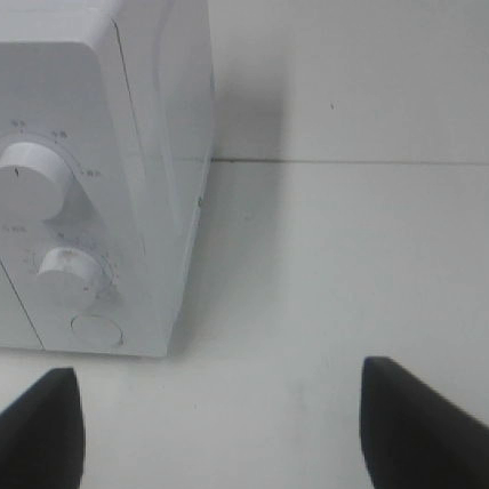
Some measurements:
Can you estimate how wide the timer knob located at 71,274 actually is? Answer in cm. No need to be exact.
4 cm
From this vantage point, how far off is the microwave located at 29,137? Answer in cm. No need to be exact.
28 cm
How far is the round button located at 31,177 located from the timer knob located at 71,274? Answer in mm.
70 mm
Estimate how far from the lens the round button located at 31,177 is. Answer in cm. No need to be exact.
28 cm
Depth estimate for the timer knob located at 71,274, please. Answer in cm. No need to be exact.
33 cm
